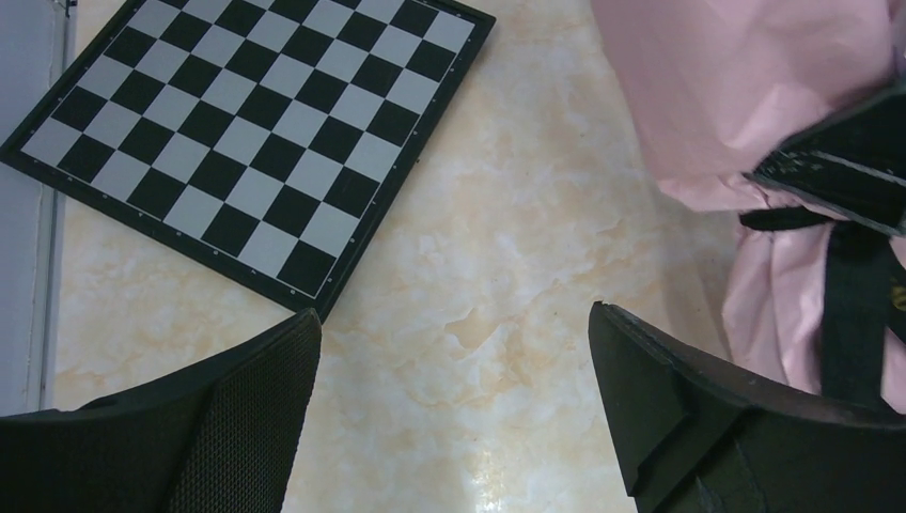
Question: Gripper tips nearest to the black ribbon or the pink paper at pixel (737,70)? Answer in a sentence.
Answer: Of the black ribbon and the pink paper at pixel (737,70), the manipulator's fingertips sit nearer to the pink paper.

